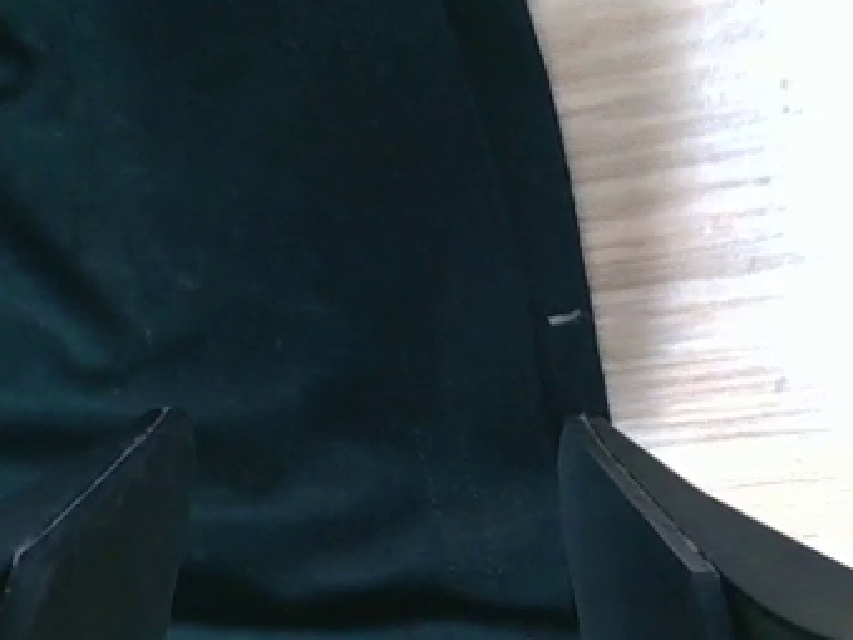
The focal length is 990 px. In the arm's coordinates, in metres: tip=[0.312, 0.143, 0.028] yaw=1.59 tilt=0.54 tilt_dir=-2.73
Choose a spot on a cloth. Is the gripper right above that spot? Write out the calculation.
Cloth: at (58, 81)
Where the gripper would land: (382, 418)
Error right in the picture ~ -0.048 m
Error up in the picture ~ 0.051 m
Picture right, in the arm's axes = (cos(yaw), sin(yaw)) = (cos(1.59), sin(1.59)) = (-0.019, 1.000)
Picture up, in the arm's axes = (-sin(yaw), cos(yaw)) = (-1.000, -0.019)
Move = error right * picture right + error up * picture up = -0.048 * (-0.019, 1.000) + 0.051 * (-1.000, -0.019) = (-0.050, -0.049) m
New position = tip + move = (0.312, 0.143) + (-0.050, -0.049) = (0.262, 0.094) m
Distance to move = sqrt((-0.050)**2 + (-0.049)**2) = 0.070 m
Lined up (within 0.02 m)? 0.070 >= 0.02, so no
